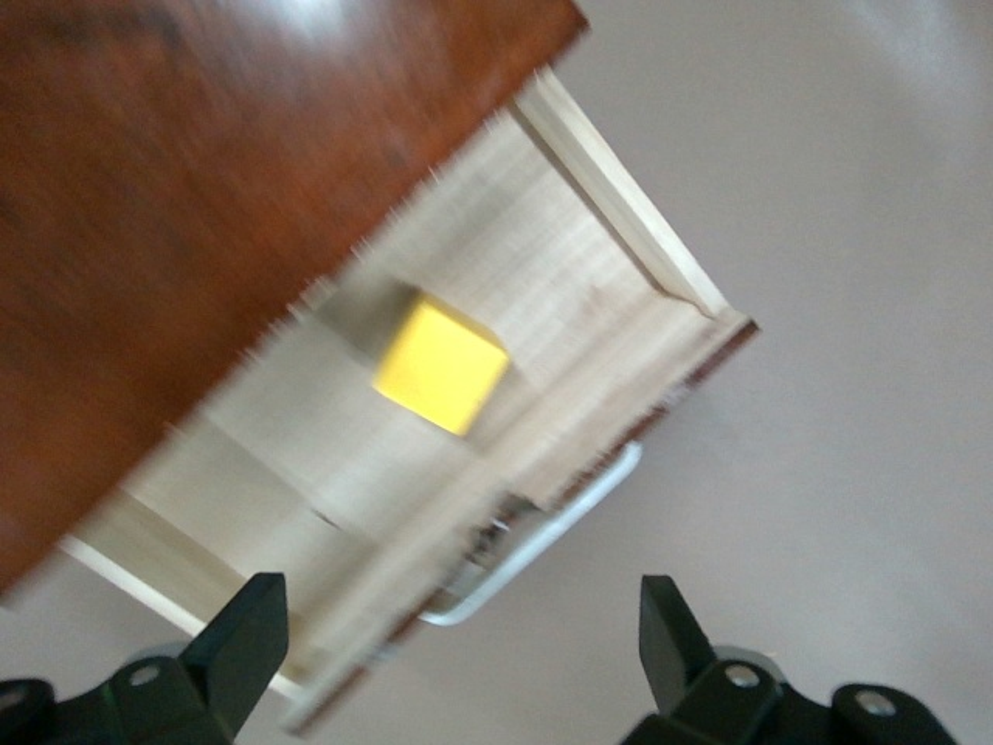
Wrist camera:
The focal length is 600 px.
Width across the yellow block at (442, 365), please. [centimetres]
Something like 5.8 cm.
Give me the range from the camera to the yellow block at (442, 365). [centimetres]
32.1 cm from the camera.
